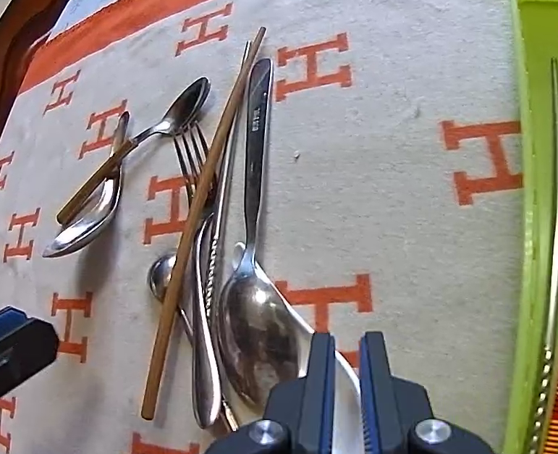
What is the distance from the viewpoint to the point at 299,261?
0.205 m

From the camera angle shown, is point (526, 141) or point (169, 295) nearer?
point (526, 141)

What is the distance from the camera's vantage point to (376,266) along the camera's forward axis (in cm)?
18.7

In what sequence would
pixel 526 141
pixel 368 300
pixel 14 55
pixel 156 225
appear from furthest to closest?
pixel 14 55 > pixel 156 225 > pixel 368 300 > pixel 526 141

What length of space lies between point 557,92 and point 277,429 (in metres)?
0.190

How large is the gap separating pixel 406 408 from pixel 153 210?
0.210 meters

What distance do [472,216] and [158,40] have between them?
28.8 cm

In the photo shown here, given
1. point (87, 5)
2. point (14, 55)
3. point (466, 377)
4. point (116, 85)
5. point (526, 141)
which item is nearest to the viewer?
point (526, 141)

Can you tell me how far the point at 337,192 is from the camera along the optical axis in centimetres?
20.9

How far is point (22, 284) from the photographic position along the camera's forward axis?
0.305 metres

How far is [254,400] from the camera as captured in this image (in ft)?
0.613

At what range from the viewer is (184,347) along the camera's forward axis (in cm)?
21.6

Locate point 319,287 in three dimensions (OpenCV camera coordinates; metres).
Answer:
(0.018, 0.027, 0.196)

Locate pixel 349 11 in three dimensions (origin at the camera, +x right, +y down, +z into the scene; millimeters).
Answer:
(41, -137, 254)

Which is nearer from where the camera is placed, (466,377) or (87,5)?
(466,377)

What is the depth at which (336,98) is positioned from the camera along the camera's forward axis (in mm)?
231

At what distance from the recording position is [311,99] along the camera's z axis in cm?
23.8

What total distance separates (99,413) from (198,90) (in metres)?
0.205

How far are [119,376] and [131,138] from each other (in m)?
0.149

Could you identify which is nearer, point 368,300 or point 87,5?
point 368,300

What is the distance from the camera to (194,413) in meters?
0.197

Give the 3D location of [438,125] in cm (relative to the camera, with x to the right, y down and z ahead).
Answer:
(7.5, -4.9, 19.8)

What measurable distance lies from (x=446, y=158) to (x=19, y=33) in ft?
2.063
